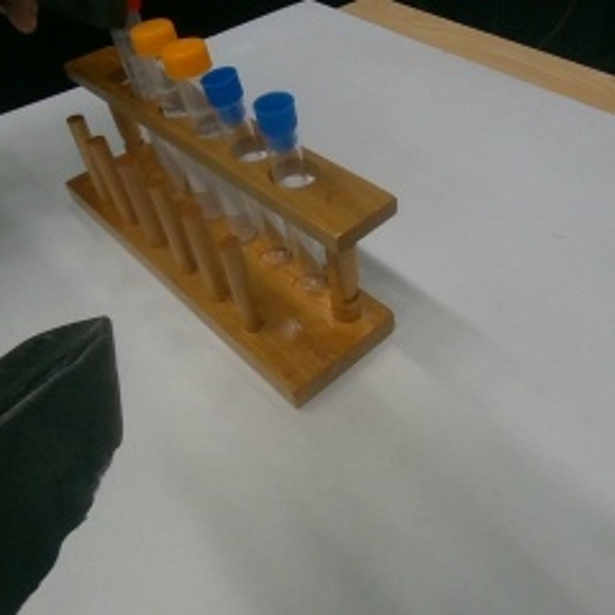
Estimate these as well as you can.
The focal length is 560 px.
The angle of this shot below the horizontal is 48 deg.
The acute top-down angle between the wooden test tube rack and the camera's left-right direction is 48 deg.
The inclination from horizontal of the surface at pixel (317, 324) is 1 deg.
